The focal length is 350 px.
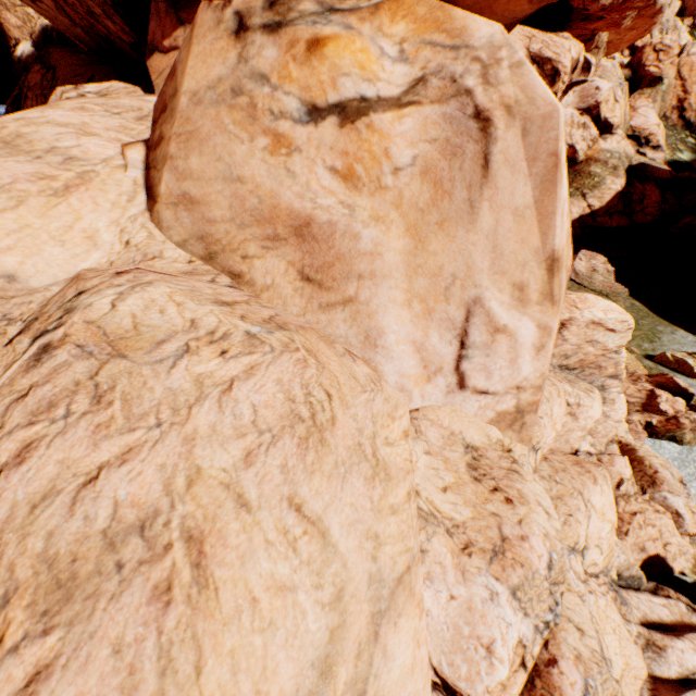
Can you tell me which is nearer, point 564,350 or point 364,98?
point 364,98

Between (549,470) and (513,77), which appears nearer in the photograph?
(513,77)

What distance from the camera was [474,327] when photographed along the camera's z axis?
13.9 ft

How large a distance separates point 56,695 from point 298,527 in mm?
1280

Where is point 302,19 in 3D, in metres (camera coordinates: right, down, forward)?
(-0.56, -4.08, 4.32)

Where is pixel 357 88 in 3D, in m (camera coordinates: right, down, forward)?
(0.11, -3.08, 4.13)

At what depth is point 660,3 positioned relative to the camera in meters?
26.1

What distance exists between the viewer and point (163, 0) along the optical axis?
867cm

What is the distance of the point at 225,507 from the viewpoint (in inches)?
86.2

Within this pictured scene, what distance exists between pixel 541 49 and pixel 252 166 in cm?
1846

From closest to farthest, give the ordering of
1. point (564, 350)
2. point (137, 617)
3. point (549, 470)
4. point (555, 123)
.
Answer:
point (137, 617), point (555, 123), point (549, 470), point (564, 350)

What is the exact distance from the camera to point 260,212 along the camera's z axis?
4578 millimetres

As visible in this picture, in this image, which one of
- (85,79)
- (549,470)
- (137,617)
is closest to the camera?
(137,617)

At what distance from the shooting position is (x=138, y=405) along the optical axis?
2637 millimetres

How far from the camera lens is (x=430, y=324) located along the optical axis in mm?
4262

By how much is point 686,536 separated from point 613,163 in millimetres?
27678

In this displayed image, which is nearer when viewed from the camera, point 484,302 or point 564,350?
point 484,302

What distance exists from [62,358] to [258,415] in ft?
5.61

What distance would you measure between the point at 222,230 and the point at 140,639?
14.3 ft

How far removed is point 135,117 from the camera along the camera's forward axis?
22.4ft

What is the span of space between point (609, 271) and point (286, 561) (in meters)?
25.6

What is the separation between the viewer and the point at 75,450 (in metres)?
2.38

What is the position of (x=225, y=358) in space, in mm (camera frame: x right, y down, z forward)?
(-1051, 89, 2988)
